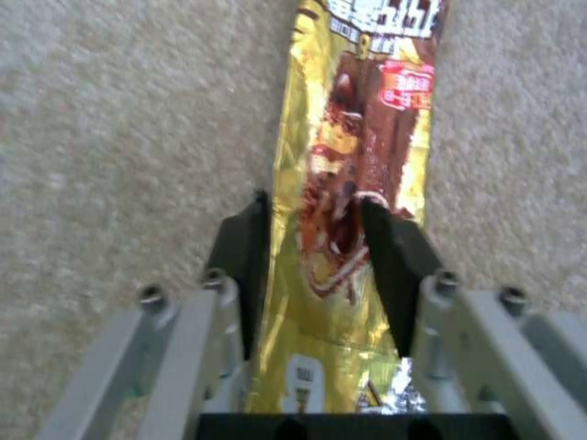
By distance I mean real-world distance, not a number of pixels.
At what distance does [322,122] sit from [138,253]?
82mm

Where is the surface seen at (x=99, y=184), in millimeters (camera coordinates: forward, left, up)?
(118, 77, 11)

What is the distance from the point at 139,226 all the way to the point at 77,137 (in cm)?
3.8

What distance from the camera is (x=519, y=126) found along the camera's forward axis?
15.7 centimetres

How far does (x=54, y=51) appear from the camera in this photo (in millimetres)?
125

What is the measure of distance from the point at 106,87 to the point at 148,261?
0.198 ft

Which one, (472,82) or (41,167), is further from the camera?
(472,82)

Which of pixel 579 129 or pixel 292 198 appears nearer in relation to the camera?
pixel 292 198

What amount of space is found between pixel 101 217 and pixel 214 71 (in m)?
0.067

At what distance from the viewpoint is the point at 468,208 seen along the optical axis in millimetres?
143

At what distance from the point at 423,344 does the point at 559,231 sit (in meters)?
0.118

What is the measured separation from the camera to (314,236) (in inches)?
4.49

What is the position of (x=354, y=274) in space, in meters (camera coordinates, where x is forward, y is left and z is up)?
(0.116, -0.024, -0.015)

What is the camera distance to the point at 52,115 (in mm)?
120

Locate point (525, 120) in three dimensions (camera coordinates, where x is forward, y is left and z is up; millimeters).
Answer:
(159, -125, 41)

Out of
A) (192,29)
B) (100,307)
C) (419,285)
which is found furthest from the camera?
(192,29)

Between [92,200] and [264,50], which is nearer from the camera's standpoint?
[92,200]

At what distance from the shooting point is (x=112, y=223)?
11.6cm

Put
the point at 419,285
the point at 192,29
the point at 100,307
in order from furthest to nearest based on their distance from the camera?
the point at 192,29 → the point at 100,307 → the point at 419,285

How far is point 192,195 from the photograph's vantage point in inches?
4.85

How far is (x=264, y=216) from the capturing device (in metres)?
0.115

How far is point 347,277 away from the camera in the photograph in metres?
0.116

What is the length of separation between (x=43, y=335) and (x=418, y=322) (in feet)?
0.419
